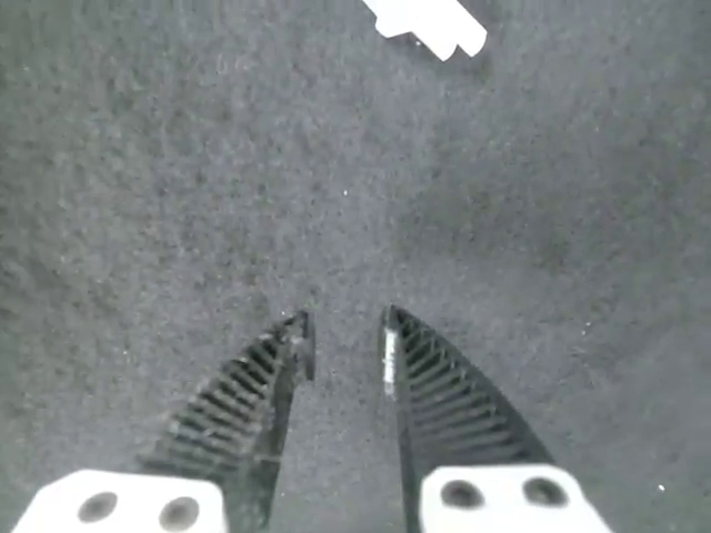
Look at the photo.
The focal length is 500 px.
The z-distance from the camera to the surface at (122, 353) is 16 centimetres.
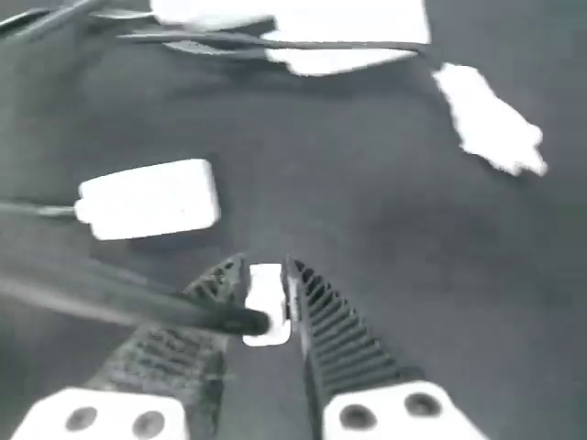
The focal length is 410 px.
The z-distance from the camera to the surface at (337, 132) is 19 centimetres.
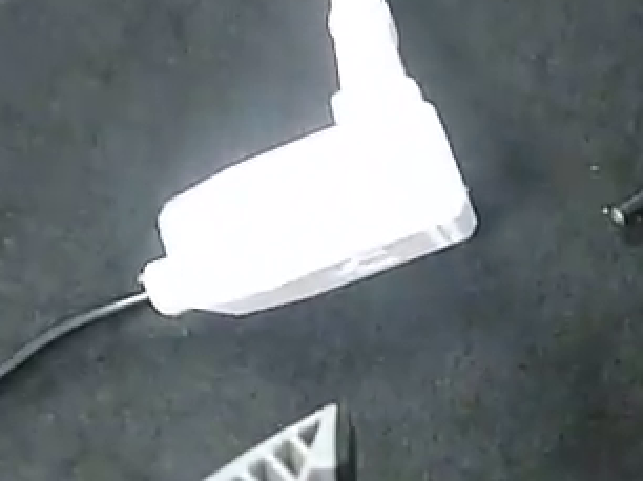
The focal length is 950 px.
The z-distance from the camera to the surface at (595, 204) is 19 centimetres.
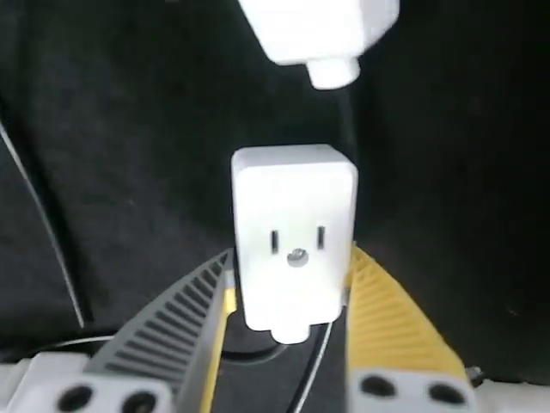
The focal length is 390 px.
The z-distance from the camera to the surface at (63, 96) is 14 centimetres.
